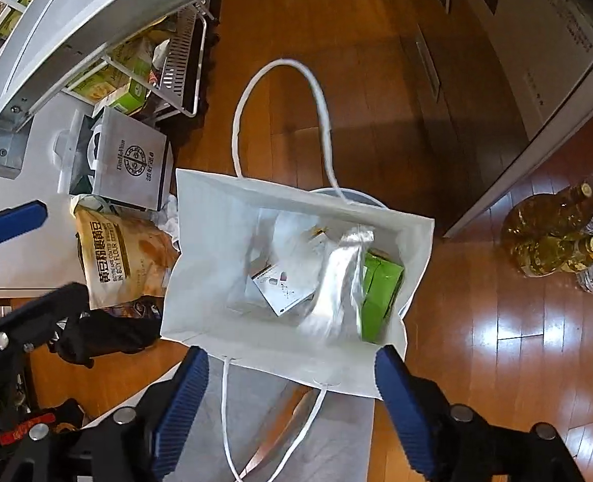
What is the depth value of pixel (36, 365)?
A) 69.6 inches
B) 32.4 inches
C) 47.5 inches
C)
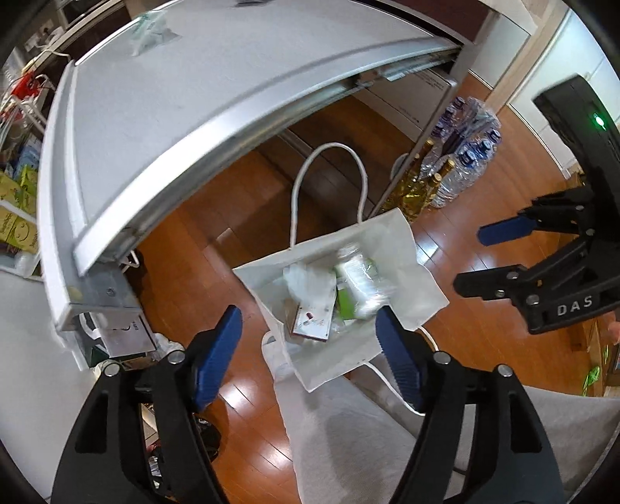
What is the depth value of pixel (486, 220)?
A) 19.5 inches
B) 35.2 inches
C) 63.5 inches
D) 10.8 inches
B)
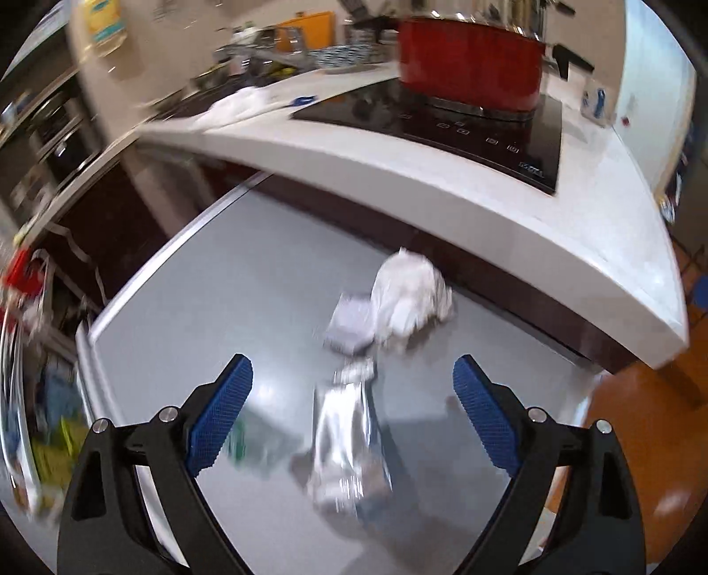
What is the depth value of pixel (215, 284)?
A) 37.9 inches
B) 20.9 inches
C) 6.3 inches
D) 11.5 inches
D)
